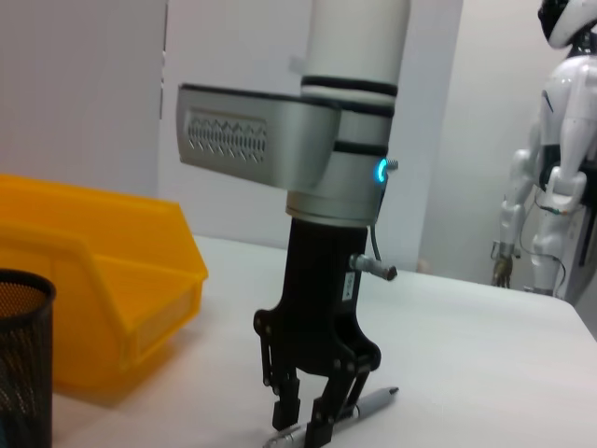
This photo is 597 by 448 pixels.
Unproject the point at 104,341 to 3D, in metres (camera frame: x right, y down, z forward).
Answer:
(-0.126, 0.078, 0.386)

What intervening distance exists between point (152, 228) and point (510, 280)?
7.112 feet

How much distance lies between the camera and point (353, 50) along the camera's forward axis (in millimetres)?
290

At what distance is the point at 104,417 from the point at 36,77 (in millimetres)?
604

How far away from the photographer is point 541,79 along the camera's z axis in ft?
7.630

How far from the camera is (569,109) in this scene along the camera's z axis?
174.3 centimetres

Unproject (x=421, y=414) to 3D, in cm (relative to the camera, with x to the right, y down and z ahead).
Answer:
(9.8, 14.4, 43.5)

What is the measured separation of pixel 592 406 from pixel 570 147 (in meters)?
1.415

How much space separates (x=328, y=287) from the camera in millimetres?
322

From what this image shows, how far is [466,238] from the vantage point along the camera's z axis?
2533mm

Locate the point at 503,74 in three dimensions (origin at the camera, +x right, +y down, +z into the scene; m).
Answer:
(0.870, -0.626, 2.359)

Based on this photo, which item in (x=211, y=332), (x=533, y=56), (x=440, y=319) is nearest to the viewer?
(x=211, y=332)

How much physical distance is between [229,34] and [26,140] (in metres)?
0.342

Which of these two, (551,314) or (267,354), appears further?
(551,314)

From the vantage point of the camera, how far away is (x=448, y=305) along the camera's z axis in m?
0.682

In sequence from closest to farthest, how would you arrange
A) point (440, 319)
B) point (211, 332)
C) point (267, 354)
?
point (267, 354)
point (211, 332)
point (440, 319)

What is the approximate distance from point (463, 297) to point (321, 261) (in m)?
0.452

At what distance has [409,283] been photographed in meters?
0.746

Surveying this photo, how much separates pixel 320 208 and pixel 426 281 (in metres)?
0.492

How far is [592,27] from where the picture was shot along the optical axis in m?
1.843

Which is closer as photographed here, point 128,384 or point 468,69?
point 128,384

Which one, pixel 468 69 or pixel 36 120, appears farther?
pixel 468 69

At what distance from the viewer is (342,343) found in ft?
1.075
